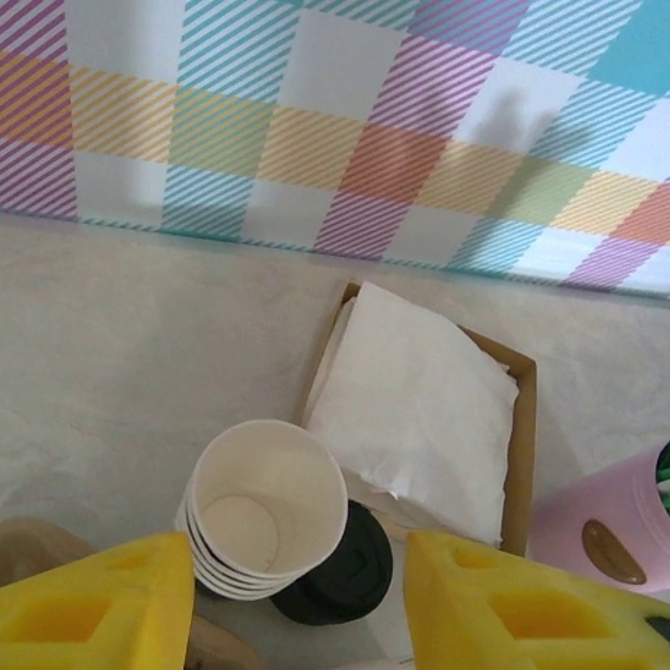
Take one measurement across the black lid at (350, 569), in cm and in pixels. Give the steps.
Actual span: about 9.1 cm
Endpoints: (305, 624), (384, 529)
Apparent span = sqrt((384 - 305)^2 + (624 - 529)^2) = 124 px
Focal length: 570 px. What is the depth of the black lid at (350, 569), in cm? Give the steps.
Distance = focal length * actual span / apparent span = 570 * 9.1 / 124 = 41.8 cm
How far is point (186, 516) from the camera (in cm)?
31.5
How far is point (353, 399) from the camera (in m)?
0.52
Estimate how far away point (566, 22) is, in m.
0.46
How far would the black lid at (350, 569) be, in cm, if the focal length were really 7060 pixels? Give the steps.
Distance = focal length * actual span / apparent span = 7060 * 9.1 / 124 = 518.1 cm
